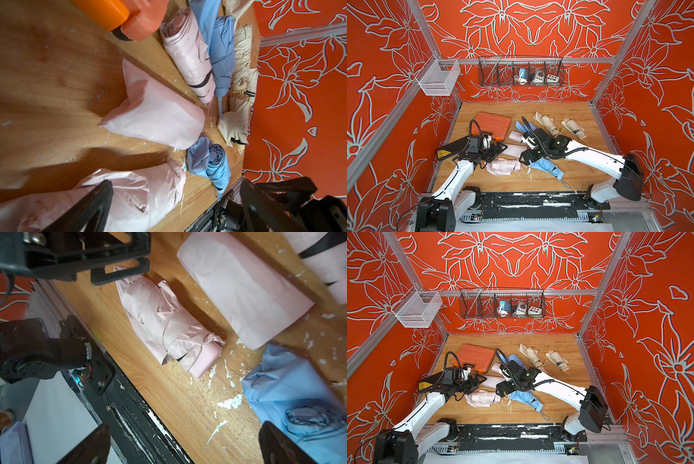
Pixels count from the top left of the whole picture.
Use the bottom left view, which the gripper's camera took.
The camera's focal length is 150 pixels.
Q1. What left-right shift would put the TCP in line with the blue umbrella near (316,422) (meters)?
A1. Right by 0.121 m.

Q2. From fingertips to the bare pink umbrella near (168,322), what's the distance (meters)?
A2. 0.145 m.

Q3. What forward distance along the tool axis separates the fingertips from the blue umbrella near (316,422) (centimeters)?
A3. 3.6 cm.

